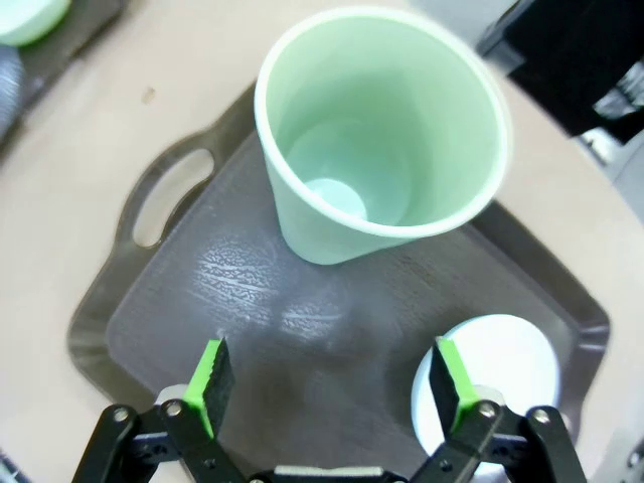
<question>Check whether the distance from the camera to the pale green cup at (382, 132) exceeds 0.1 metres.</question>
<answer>Yes.</answer>
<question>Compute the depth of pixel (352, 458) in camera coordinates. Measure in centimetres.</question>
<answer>24.6 centimetres.</answer>
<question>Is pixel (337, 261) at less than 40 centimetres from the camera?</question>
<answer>Yes.</answer>
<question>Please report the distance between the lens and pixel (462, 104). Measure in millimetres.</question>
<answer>131 millimetres.</answer>
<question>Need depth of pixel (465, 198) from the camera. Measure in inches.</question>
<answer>4.8 inches.</answer>
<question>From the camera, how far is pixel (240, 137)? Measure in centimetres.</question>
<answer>26.5 centimetres.</answer>
